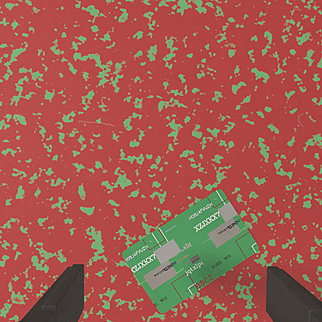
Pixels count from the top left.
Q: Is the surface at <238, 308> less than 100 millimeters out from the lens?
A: Nope
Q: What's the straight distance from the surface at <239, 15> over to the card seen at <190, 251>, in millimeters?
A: 172 millimeters
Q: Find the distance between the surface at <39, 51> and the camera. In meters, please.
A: 0.198 meters
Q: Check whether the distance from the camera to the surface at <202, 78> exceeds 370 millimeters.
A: Nope
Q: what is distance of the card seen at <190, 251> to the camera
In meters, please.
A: 0.209 meters
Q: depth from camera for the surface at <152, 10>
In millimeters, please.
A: 203 millimeters
